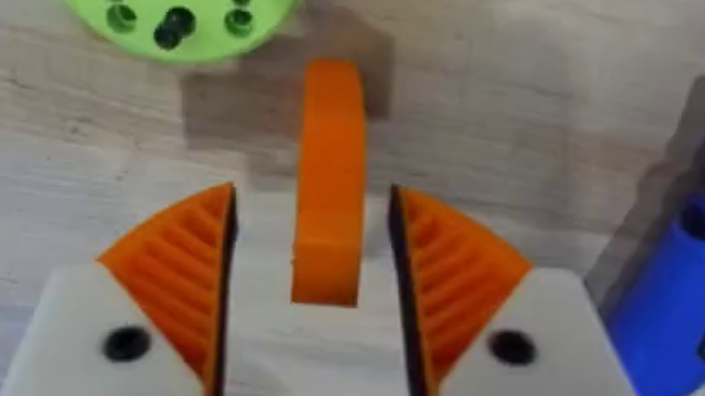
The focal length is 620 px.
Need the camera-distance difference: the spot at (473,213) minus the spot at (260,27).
7.5 centimeters more distance.

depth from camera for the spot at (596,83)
23.9 centimeters from the camera.

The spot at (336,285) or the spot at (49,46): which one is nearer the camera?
Should be the spot at (336,285).

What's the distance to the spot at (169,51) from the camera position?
The camera is 20.0 centimeters from the spot at (169,51).

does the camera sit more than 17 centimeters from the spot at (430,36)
Yes.

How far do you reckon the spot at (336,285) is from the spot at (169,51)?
About 9.6 centimeters, straight-line.

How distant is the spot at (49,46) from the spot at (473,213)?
Around 18.3 centimeters, point to point.

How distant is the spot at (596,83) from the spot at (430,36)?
They're about 6.7 centimeters apart.

